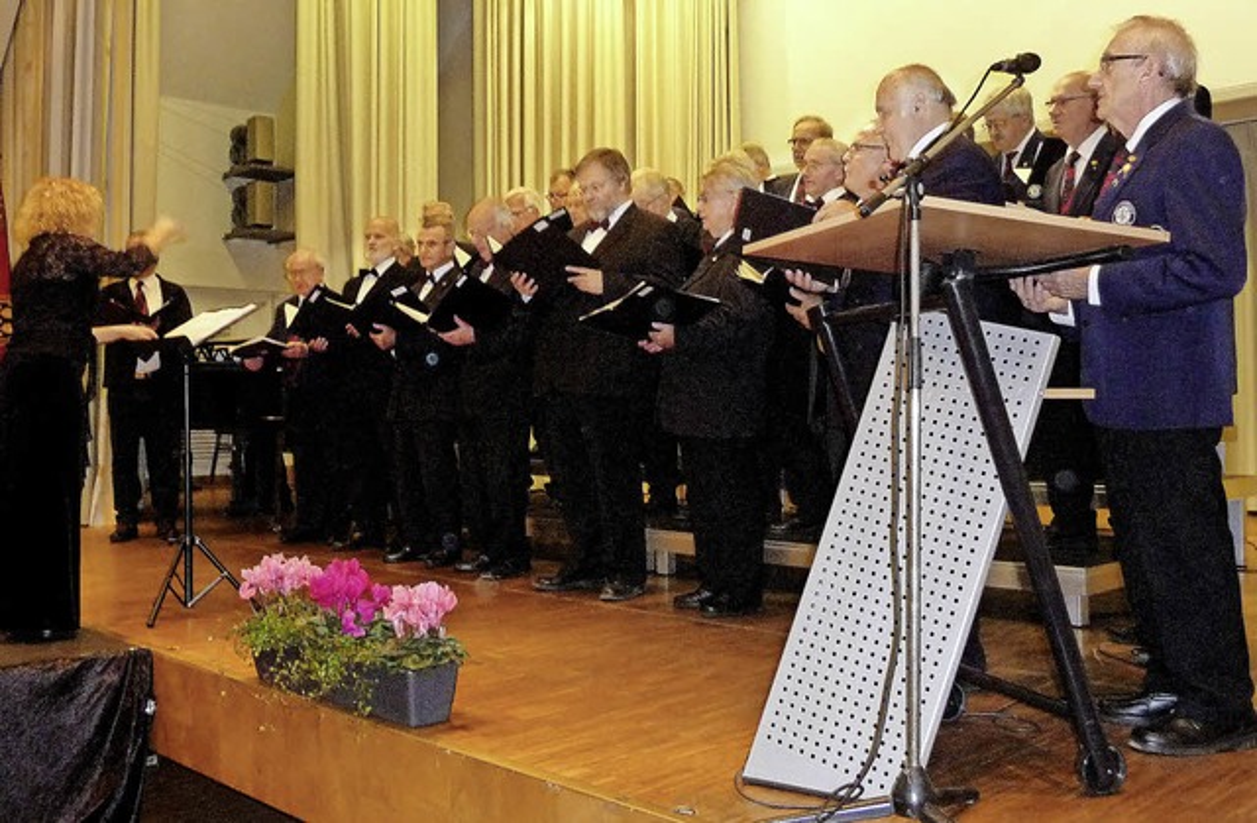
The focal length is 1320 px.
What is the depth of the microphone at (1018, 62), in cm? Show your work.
Edges: (989, 70), (1041, 60)
Real size parallel to the image plane ≈ 7.9 cm
Size in pixels = √((1041 - 989)² + (70 - 60)²) = 53 px
Distance = focal length × real size / size in pixels = 1320 × 7.9 / 53 = 196.8 cm
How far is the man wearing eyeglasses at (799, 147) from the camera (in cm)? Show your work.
Edges: (819, 116), (780, 195)
Real size parallel to the image plane ≈ 33.8 cm
Size in pixels = √((819 - 780)² + (195 - 116)²) = 88 px
Distance = focal length × real size / size in pixels = 1320 × 33.8 / 88 = 507.0 cm
